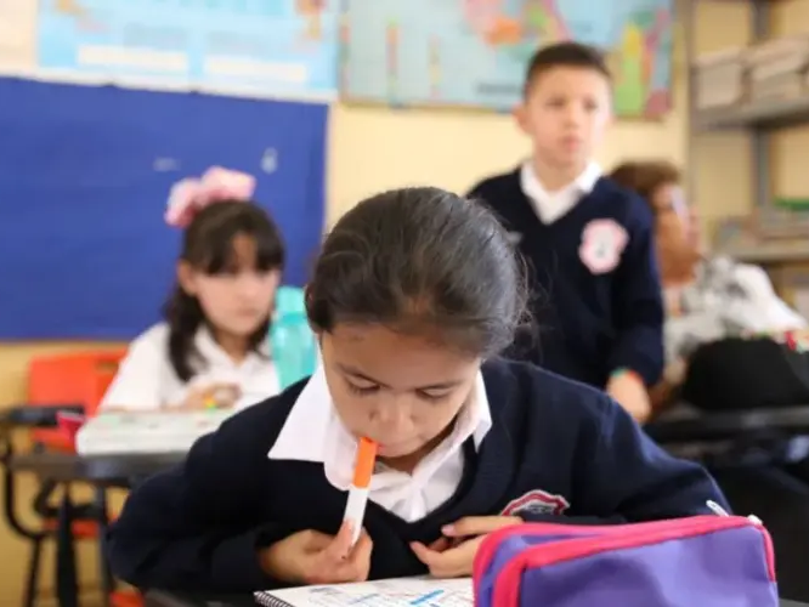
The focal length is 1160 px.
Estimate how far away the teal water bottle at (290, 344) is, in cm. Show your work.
Endpoints: (279, 287), (300, 379)
Actual span ~ 16.8 cm
Apparent span = sqrt((300 - 279)**2 + (379 - 287)**2) = 94 px
Distance = focal length * actual span / apparent span = 1160 * 16.8 / 94 = 207.3 cm
